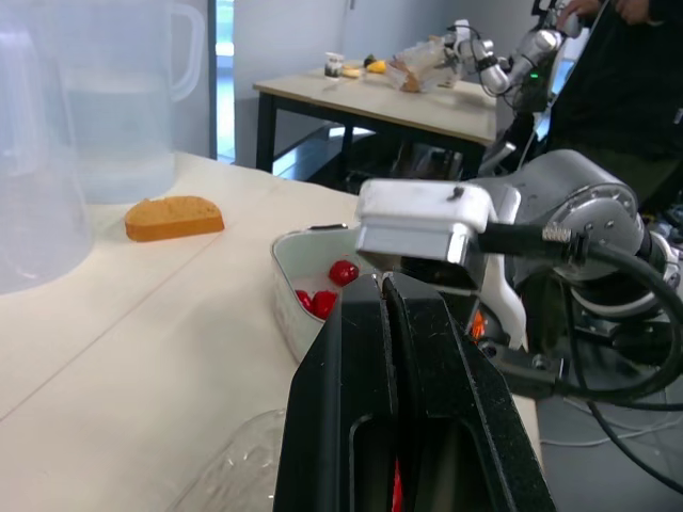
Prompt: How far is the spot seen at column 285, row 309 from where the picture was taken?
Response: 378mm.

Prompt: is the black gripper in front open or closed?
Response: closed, or nearly so

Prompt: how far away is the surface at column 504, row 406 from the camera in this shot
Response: 59mm.

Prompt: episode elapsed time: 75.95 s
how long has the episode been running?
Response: 75.95 s

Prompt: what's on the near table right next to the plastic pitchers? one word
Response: bread

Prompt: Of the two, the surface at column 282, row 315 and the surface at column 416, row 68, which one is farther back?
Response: The surface at column 416, row 68.

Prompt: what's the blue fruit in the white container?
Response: it's red, not blue

